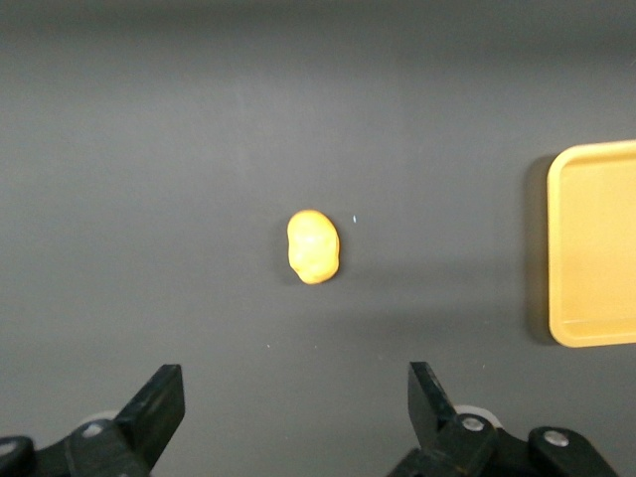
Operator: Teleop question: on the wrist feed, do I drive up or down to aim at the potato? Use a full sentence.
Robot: Per the wrist feed, pointing the jaws at the potato needs a move up.
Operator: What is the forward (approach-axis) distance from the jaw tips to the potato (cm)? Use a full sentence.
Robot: In the gripper's forward direction, the gap from the tips to the potato measures 32 centimeters.
